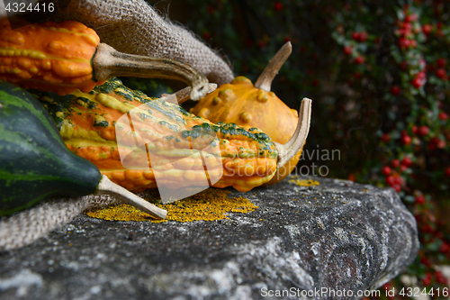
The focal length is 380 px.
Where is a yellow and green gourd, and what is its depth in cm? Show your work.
Position in the image: (255, 107)
Edges: (226, 84), (300, 150)
Size in pixels = sqrt((300 - 226)**2 + (150 - 84)**2) = 99 px
True size ~ 7.1 cm
Depth = focal length * true size / size in pixels = 380 * 7.1 / 99 = 27.3 cm
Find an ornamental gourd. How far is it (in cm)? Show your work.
Position in the image: (163, 140)
Edges: (33, 92), (284, 162)
Size in pixels = sqrt((284 - 33)**2 + (162 - 92)**2) = 261 px
True size ~ 14.1 cm
Depth = focal length * true size / size in pixels = 380 * 14.1 / 261 = 20.5 cm
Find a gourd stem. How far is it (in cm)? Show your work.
Position in the image: (147, 68)
Edges: (94, 58), (207, 81)
Size in pixels = sqrt((207 - 94)**2 + (81 - 58)**2) = 115 px
True size ~ 5.6 cm
Depth = focal length * true size / size in pixels = 380 * 5.6 / 115 = 18.5 cm
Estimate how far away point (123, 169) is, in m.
0.199
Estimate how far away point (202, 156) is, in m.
0.208
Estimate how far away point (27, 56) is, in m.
0.167
